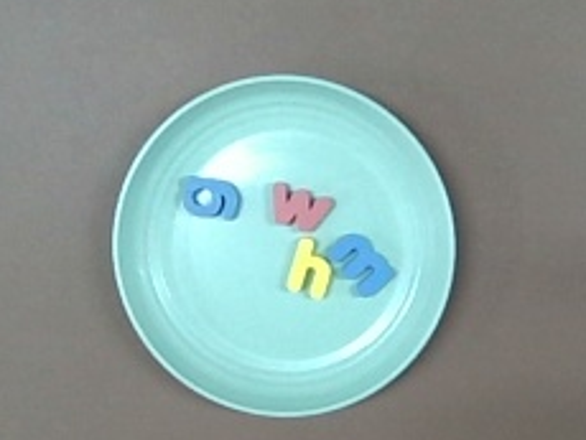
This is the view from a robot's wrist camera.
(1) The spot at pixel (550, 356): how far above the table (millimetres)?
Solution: 0 mm
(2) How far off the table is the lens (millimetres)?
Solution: 603 mm
